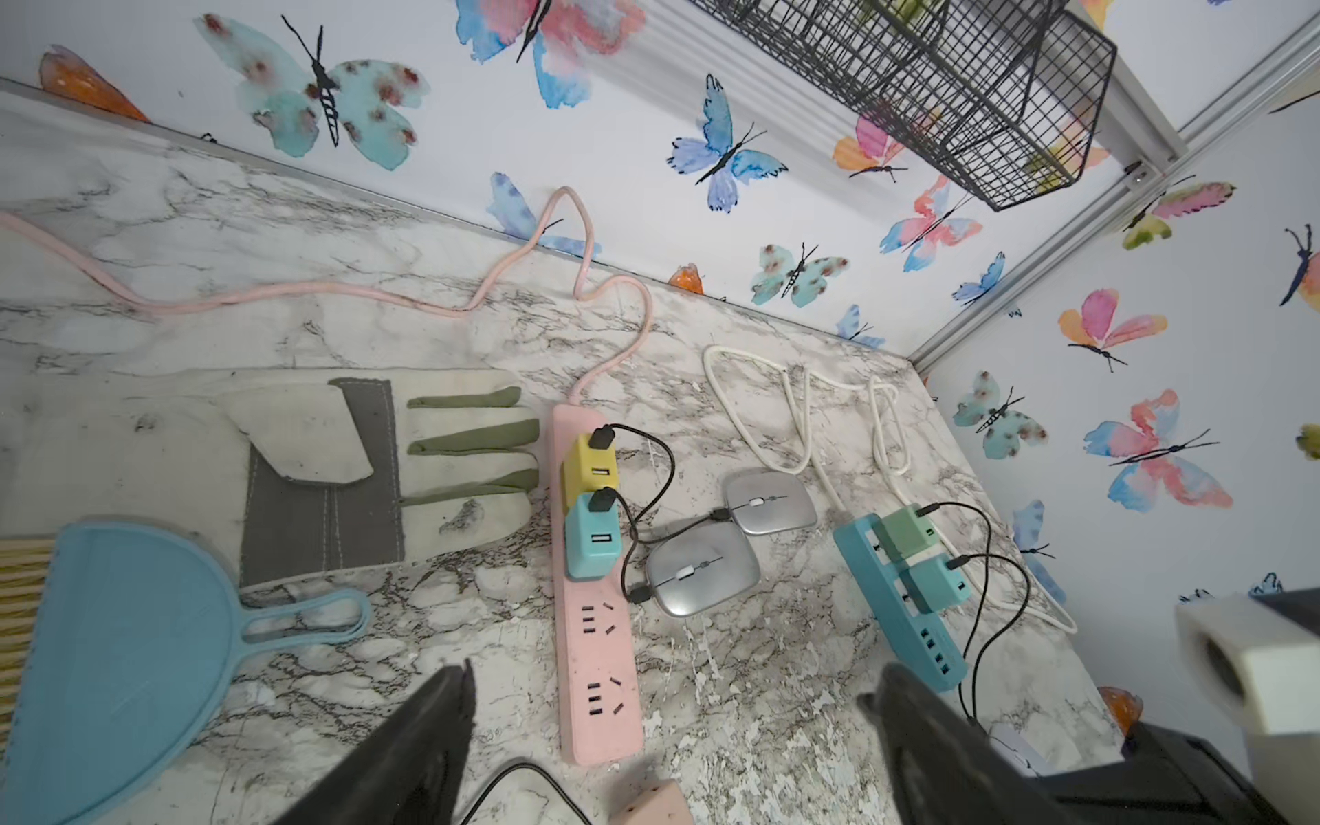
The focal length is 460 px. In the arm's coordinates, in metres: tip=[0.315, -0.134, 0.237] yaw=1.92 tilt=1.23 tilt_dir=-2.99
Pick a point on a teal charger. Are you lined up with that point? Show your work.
Teal charger: pixel (592, 538)
Going straight down, the gripper lands at: (461, 782)
Offset right in the picture ≈ 0.032 m
Offset up in the picture ≈ 0.106 m
Picture right, in the arm's axes = (cos(yaw), sin(yaw)) = (cos(1.92), sin(1.92)) = (-0.342, 0.940)
Picture up, in the arm's axes = (-sin(yaw), cos(yaw)) = (-0.940, -0.342)
Move = offset right · picture right + offset up · picture up = 0.032 · (-0.342, 0.940) + 0.106 · (-0.940, -0.342) = (-0.111, -0.006) m
New position = tip + move = (0.315, -0.134) + (-0.111, -0.006) = (0.204, -0.140) m
Length of the move = √((-0.111)² + (-0.006)²) = 0.111 m
Lined up (within 0.02 m)? 0.111 ≥ 0.02, so no
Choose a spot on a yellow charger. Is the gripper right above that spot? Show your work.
Yellow charger: pixel (588, 469)
Going straight down, the gripper lands at: (461, 782)
Offset right in the picture ≈ 0.024 m
Offset up in the picture ≈ 0.149 m
Picture right, in the arm's axes = (cos(yaw), sin(yaw)) = (cos(1.92), sin(1.92)) = (-0.342, 0.940)
Picture up, in the arm's axes = (-sin(yaw), cos(yaw)) = (-0.940, -0.342)
Move = offset right · picture right + offset up · picture up = 0.024 · (-0.342, 0.940) + 0.149 · (-0.940, -0.342) = (-0.148, -0.028) m
New position = tip + move = (0.315, -0.134) + (-0.148, -0.028) = (0.167, -0.162) m
Length of the move = √((-0.148)² + (-0.028)²) = 0.151 m
Lined up (within 0.02 m)? 0.151 ≥ 0.02, so no
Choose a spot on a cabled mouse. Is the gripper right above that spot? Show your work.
Cabled mouse: pixel (705, 575)
Going straight down, the gripper lands at: (461, 782)
Offset right in the picture ≈ 0.144 m
Offset up in the picture ≈ 0.127 m
Picture right, in the arm's axes = (cos(yaw), sin(yaw)) = (cos(1.92), sin(1.92)) = (-0.342, 0.940)
Picture up, in the arm's axes = (-sin(yaw), cos(yaw)) = (-0.940, -0.342)
Move = offset right · picture right + offset up · picture up = 0.144 · (-0.342, 0.940) + 0.127 · (-0.940, -0.342) = (-0.169, 0.092) m
New position = tip + move = (0.315, -0.134) + (-0.169, 0.092) = (0.146, -0.042) m
Length of the move = √((-0.169)² + 0.092²) = 0.192 m
Lined up (within 0.02 m)? 0.192 ≥ 0.02, so no
